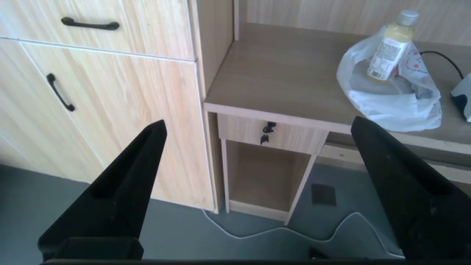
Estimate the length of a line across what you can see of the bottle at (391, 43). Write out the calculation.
Physical size ≈ 5.7 cm
Edge pixels: (382, 39), (404, 50)
Size in pixels = √((404 - 382)² + (50 - 39)²) = 25 px
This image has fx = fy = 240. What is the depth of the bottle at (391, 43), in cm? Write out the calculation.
Distance = focal length × physical size / size in pixels = 240 × 5.7 / 25 = 54.7 cm
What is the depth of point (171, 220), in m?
1.080
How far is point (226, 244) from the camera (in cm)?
102.6
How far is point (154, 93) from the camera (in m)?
0.614
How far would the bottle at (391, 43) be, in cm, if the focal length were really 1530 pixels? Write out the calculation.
Distance = focal length × physical size / size in pixels = 1530 × 5.7 / 25 = 348.8 cm
